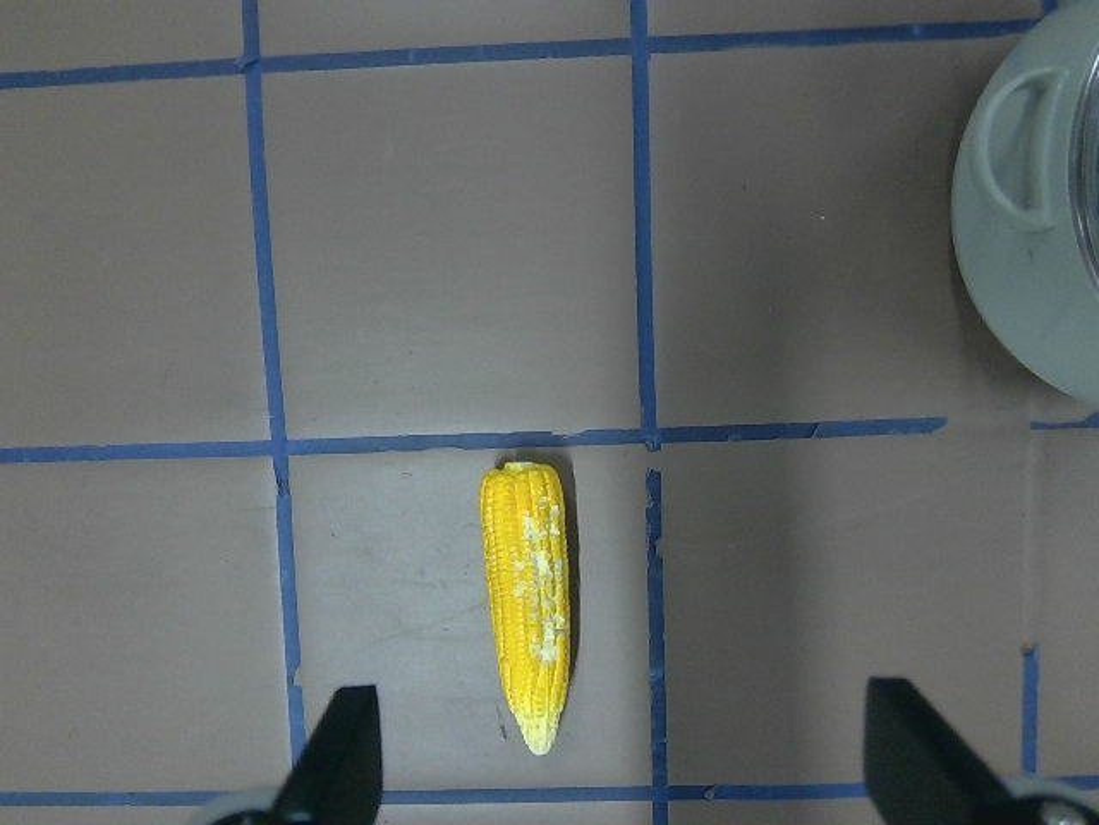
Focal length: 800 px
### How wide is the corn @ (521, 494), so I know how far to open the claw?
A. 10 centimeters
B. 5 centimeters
B

